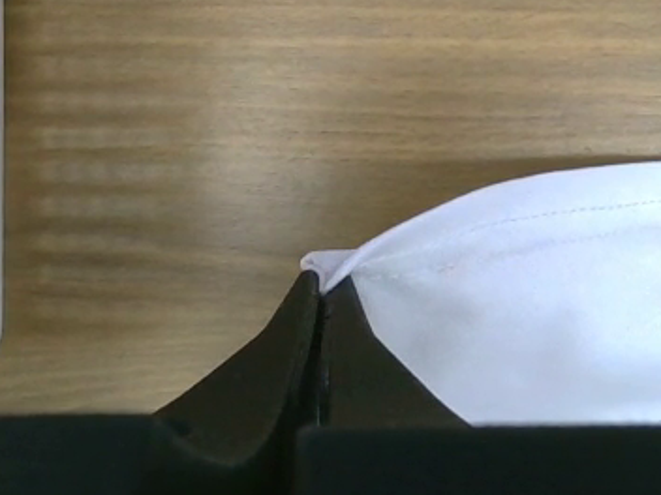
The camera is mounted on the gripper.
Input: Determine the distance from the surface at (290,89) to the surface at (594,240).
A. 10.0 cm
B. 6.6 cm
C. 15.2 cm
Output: A.
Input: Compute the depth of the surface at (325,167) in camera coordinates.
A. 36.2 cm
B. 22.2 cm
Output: B.
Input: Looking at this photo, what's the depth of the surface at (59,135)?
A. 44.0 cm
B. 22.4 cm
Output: B.
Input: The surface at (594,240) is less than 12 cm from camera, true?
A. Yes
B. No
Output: B.
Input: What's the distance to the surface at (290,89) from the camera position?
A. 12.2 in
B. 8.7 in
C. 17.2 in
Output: B.
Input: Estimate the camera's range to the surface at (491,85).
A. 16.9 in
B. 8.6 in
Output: B.
